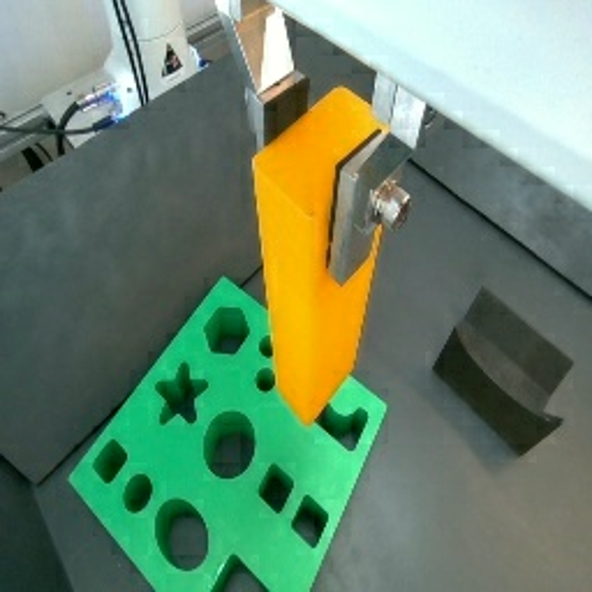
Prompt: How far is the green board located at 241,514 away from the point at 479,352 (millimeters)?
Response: 335 millimeters.

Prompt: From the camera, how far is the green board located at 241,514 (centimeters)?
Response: 33.5 centimeters.

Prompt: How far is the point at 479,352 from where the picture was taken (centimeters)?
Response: 46.7 centimeters.

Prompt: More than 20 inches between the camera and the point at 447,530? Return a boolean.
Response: False

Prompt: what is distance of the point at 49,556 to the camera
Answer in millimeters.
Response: 352 millimeters.

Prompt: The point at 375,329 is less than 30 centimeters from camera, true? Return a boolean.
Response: False

